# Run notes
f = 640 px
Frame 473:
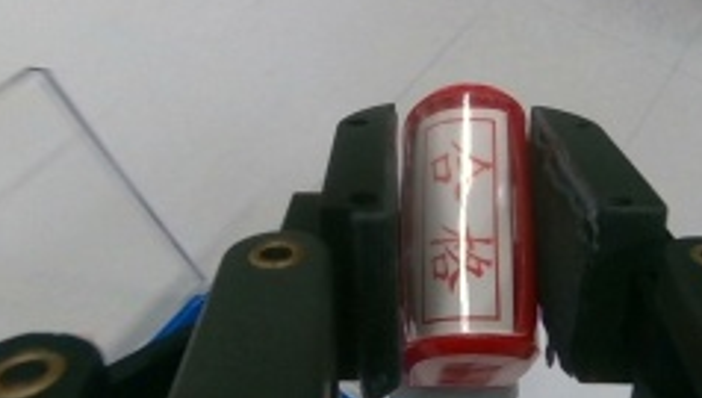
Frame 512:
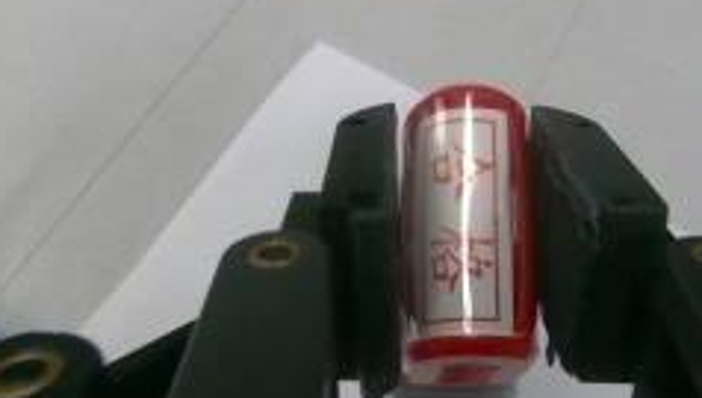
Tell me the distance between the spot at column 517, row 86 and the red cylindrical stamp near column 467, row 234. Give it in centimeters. ~9.7 centimeters
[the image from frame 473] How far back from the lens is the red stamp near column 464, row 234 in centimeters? ~10.0 centimeters
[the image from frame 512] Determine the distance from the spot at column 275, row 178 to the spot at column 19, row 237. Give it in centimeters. ~6.5 centimeters
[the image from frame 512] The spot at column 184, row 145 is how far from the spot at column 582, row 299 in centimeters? ~12.5 centimeters
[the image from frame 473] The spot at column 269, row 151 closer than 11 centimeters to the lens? no
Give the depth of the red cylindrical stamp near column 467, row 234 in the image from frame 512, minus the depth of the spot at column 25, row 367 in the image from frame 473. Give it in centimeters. 3.4 centimeters
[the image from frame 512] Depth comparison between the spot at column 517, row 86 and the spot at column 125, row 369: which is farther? the spot at column 517, row 86
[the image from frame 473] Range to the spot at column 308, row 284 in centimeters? ~7.5 centimeters
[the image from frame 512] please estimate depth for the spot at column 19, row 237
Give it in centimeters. ~17.0 centimeters
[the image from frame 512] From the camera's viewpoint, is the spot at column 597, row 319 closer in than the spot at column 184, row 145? yes
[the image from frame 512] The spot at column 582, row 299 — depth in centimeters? ~8.3 centimeters
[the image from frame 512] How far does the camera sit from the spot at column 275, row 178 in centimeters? ~17.3 centimeters
